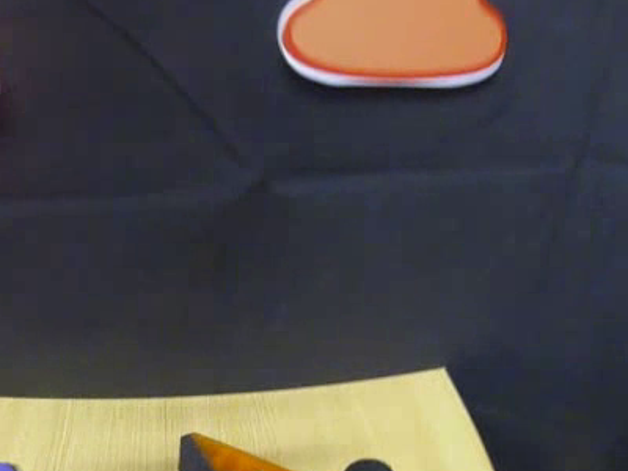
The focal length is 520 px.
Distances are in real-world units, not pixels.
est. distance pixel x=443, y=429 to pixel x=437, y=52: 0.42 metres
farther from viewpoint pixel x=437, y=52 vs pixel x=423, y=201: Pixel x=423, y=201
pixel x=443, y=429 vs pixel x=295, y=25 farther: Pixel x=443, y=429
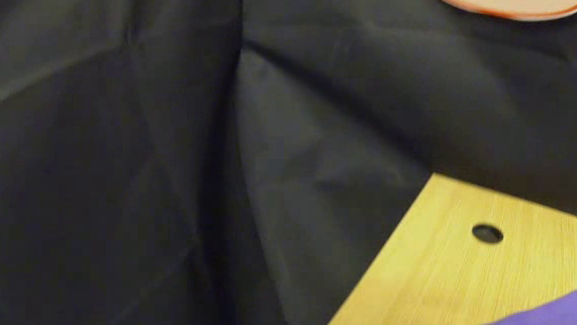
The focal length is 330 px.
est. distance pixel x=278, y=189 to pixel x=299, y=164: 0.08 metres
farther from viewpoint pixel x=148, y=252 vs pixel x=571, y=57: Pixel x=148, y=252
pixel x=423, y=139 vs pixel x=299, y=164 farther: Pixel x=299, y=164
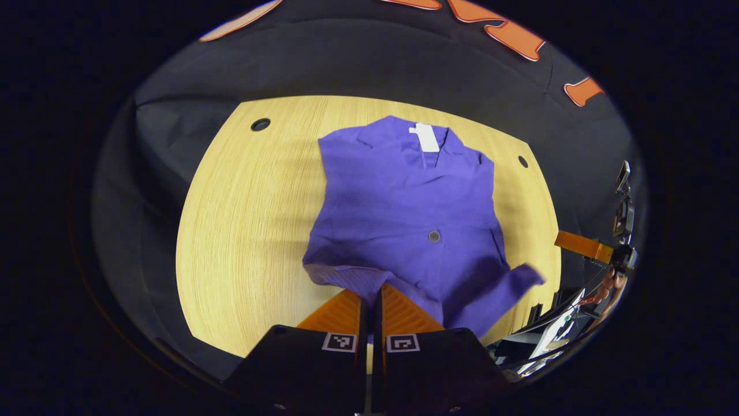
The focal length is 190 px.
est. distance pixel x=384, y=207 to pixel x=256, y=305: 0.33 metres
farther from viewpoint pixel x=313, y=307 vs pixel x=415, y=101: Pixel x=415, y=101
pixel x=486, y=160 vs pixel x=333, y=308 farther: Pixel x=486, y=160
